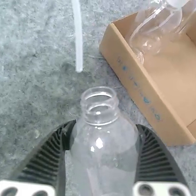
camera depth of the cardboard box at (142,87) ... 20 cm.
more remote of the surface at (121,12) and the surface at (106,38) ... The surface at (121,12).
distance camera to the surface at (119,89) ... 24 cm.
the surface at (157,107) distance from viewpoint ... 20 cm.
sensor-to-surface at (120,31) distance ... 22 cm.
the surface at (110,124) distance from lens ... 11 cm.
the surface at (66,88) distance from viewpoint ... 23 cm.
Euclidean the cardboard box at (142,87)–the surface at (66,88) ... 9 cm.
